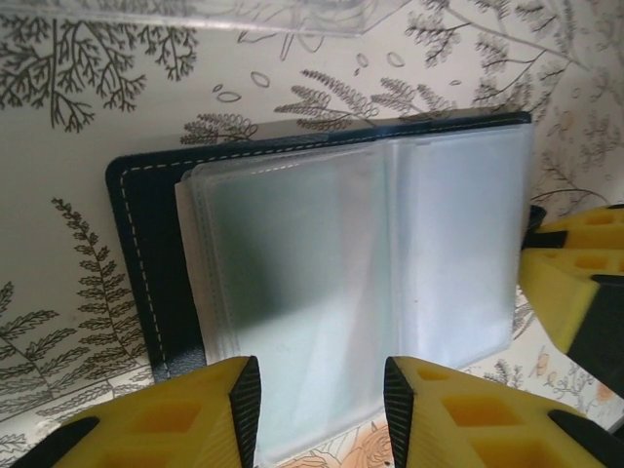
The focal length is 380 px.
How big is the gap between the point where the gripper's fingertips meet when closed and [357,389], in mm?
46

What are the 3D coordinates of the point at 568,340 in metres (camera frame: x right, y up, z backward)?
(0.095, -0.040, -0.141)

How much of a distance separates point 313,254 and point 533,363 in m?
0.172

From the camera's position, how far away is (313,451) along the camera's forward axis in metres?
0.140

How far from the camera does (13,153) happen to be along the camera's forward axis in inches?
3.14

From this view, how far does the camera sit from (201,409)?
0.068m

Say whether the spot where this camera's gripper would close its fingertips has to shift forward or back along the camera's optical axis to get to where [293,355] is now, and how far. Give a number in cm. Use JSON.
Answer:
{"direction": "forward", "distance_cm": 2.3}

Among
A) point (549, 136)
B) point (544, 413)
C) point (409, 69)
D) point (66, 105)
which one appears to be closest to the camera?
point (544, 413)

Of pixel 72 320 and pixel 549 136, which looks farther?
pixel 549 136

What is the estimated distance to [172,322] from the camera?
10.2 centimetres

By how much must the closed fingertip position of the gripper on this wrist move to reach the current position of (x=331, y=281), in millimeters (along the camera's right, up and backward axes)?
(3, 20, -23)

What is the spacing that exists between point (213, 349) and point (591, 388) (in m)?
0.277

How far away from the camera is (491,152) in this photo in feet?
0.452

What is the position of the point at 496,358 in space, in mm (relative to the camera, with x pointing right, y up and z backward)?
(92, -63, -191)

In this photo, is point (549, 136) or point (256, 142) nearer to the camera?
point (256, 142)

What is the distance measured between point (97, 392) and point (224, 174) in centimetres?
6.6

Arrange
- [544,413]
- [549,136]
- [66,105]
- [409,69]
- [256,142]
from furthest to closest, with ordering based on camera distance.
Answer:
[549,136] → [409,69] → [256,142] → [66,105] → [544,413]

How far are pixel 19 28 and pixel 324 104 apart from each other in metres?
0.073

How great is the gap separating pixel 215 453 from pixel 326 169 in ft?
0.248

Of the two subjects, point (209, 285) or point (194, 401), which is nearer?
point (194, 401)

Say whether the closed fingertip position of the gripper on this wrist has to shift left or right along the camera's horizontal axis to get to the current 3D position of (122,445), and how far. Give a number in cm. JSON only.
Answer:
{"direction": "left", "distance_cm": 3.1}

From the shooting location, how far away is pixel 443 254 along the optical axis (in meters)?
0.138

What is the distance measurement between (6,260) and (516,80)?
180 mm

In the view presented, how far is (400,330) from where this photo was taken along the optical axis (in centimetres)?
13.6

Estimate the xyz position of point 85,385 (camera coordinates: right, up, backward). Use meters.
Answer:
(-0.059, -0.039, -0.097)

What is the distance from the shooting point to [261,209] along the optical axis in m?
0.101

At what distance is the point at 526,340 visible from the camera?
0.202 meters
